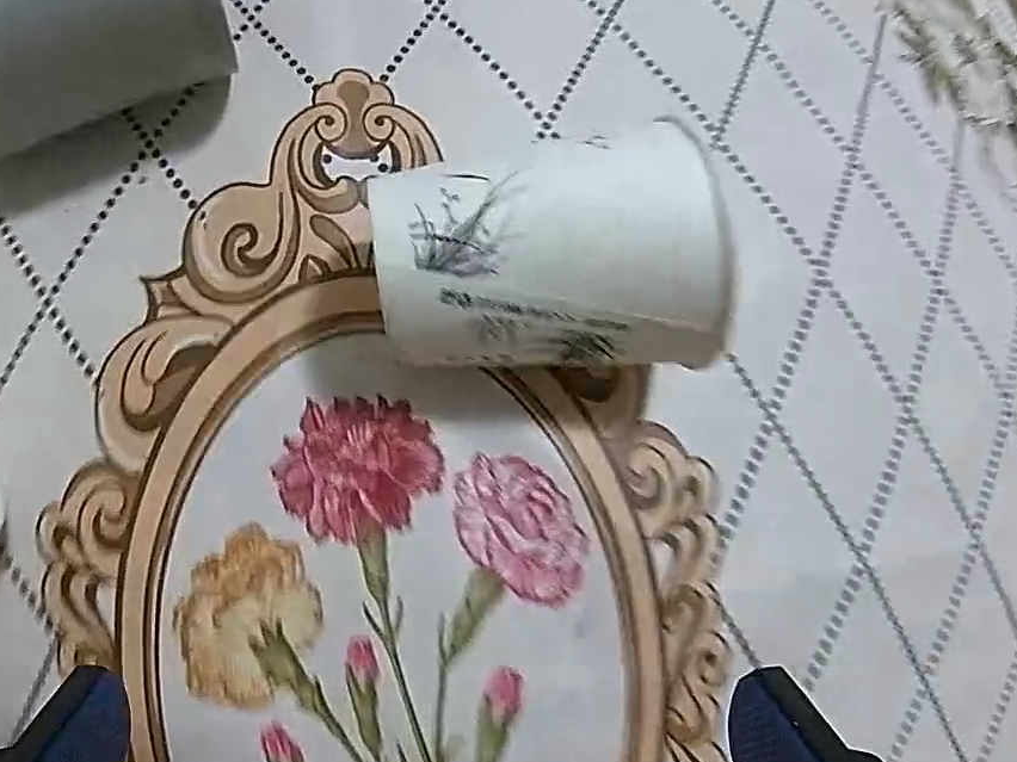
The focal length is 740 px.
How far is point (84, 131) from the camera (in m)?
0.22
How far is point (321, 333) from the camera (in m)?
0.22
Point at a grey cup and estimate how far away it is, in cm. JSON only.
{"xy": [56, 11], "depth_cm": 15.5}
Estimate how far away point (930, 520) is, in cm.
24.1
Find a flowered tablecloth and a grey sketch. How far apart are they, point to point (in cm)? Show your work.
Flowered tablecloth: at (851, 490), depth: about 23.8 cm
Grey sketch: at (456, 235), depth: about 17.2 cm
Difference across the image: about 16.2 cm
Depth difference = 23.8 - 17.2 = 6.6 cm
Total distance = sqrt(difference across the image^2 + depth difference^2) = sqrt(16.2^2 + 6.6^2) = 17.5 cm
